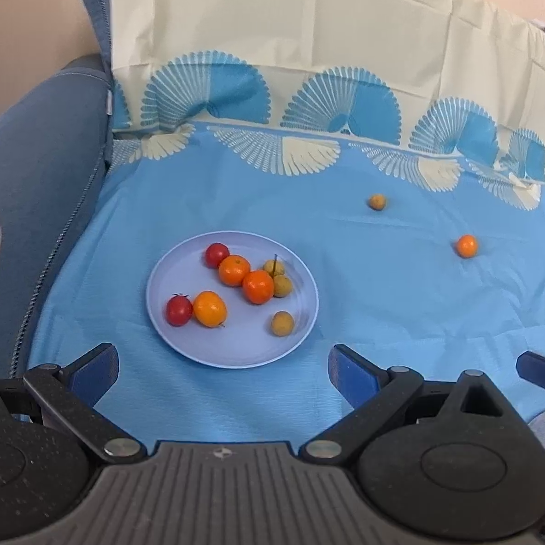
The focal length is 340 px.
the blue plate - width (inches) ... 8
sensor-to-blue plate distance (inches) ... 14
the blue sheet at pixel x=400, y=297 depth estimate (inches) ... 16
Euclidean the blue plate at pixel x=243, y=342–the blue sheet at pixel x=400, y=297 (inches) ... 9
